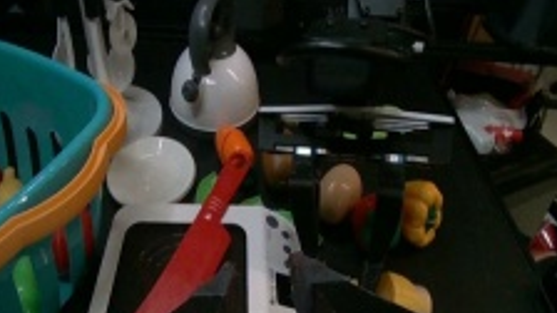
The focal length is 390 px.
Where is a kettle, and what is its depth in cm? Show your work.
Pixel: (215, 83)
Endpoints: (176, 67), (244, 55)
Apparent size = sqrt((244 - 176)^2 + (67 - 55)^2) = 69 px
Actual size ≈ 8.8 cm
Depth = focal length * actual size / apparent size = 390 * 8.8 / 69 = 49.7 cm
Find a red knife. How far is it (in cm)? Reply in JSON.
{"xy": [205, 244], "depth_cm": 34.1}
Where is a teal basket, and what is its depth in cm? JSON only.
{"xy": [60, 130], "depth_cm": 34.7}
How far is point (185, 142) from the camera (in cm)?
48.6
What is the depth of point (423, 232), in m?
0.381
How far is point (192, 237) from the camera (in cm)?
34.5
